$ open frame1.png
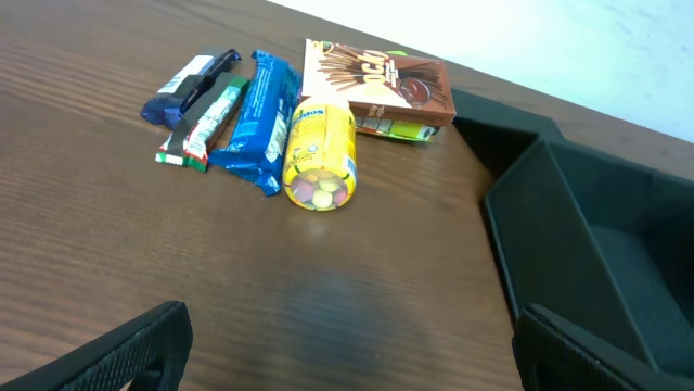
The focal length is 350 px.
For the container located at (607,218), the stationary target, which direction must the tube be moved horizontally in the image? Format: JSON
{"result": "right"}
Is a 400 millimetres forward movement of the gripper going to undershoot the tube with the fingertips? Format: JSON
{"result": false}
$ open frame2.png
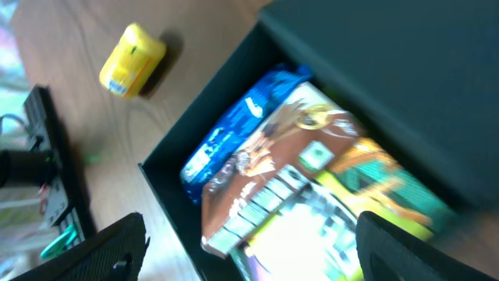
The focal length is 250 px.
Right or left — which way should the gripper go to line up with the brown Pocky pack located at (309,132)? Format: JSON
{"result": "right"}
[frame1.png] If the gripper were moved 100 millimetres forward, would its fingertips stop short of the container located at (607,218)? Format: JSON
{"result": true}
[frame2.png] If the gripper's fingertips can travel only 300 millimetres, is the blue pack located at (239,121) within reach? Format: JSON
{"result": true}
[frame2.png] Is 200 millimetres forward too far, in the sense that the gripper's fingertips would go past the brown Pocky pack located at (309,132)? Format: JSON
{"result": true}
